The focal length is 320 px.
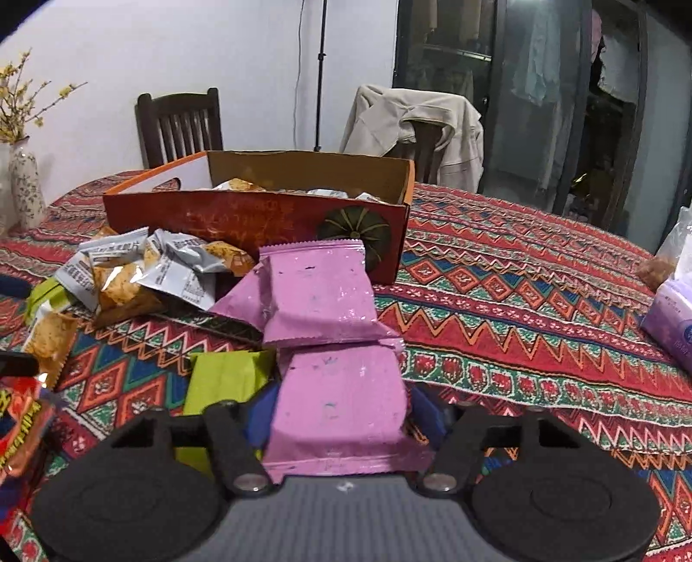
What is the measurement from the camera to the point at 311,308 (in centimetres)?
17.2

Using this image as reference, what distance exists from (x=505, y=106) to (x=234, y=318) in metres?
2.35

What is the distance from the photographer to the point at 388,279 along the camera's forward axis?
255 millimetres

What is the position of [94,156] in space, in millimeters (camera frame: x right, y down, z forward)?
(-673, -416, 579)

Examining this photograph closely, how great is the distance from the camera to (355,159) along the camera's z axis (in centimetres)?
40.1

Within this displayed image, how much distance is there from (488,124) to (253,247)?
1.83 metres

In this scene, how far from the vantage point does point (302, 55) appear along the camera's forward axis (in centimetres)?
127.0

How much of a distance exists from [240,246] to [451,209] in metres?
0.32

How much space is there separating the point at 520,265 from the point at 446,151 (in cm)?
90.9

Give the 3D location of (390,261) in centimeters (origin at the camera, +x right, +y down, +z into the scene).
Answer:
(3.4, -3.9, 24.6)

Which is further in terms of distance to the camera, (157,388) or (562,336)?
(562,336)

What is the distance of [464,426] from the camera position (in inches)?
3.12

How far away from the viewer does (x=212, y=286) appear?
22.9 cm

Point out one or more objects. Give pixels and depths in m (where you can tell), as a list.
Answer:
- purple tissue pack (671, 311)
- pink packet (342, 407): 0.123 m
- vase (26, 186)

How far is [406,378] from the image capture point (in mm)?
181

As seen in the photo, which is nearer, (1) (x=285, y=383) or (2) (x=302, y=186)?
(1) (x=285, y=383)

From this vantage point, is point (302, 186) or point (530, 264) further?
point (302, 186)

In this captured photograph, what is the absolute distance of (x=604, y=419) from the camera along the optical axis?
15.1 cm
